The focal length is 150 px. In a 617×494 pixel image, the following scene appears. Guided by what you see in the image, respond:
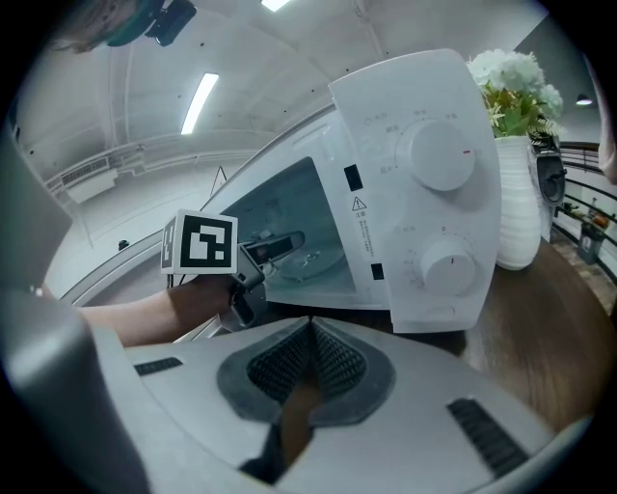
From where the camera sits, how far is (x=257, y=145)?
3.691 m

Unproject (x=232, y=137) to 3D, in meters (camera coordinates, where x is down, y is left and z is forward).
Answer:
(-2.909, 2.108, 3.035)

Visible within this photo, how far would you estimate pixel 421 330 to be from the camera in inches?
4.91

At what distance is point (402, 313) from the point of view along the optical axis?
0.128m

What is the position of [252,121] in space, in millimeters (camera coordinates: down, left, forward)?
(-3723, 1778, 3317)

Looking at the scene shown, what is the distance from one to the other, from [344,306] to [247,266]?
0.485 ft

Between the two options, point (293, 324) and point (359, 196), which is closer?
point (293, 324)

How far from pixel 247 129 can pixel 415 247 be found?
509.7cm

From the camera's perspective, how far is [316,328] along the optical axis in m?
0.095

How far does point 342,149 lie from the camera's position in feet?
0.374

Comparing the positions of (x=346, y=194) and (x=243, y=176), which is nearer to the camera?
(x=346, y=194)

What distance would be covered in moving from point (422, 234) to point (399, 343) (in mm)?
73

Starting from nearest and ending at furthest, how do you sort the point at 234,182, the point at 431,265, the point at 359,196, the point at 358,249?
the point at 431,265
the point at 359,196
the point at 358,249
the point at 234,182

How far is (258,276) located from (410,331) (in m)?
0.190

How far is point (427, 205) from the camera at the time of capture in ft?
0.258

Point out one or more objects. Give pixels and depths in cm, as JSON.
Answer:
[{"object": "control panel", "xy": [425, 192], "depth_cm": 7.5}]

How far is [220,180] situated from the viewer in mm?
1663

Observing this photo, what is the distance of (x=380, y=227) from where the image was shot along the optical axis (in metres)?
0.104
